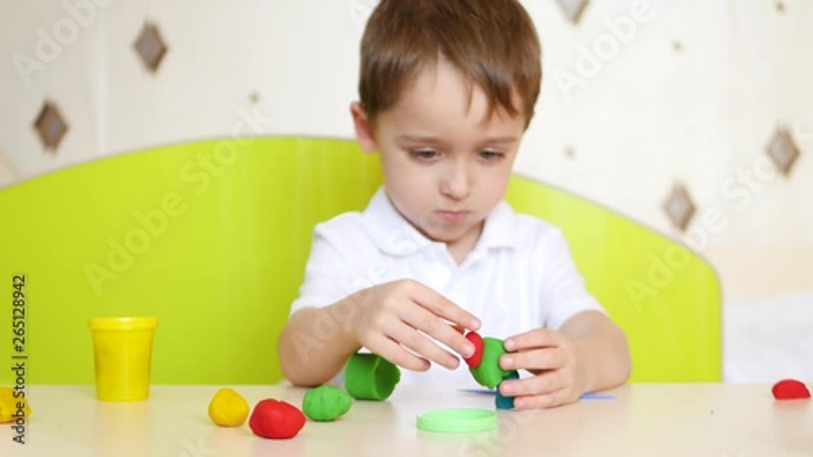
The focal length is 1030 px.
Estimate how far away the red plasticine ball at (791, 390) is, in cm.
91.6
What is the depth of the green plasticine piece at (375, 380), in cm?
91.0
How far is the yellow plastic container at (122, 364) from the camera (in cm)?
92.5
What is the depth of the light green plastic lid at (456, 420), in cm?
71.0
